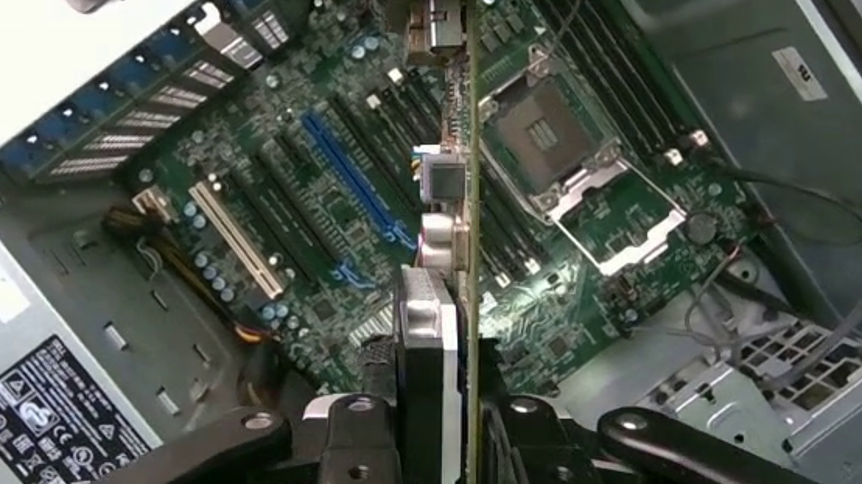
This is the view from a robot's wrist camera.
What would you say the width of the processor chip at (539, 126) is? Around 1.8 inches across.
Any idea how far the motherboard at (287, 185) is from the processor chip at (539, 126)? 6.6 inches or so.
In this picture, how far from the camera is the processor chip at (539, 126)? Maybe 15.7 inches.
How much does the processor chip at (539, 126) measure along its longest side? 2.6 inches end to end.
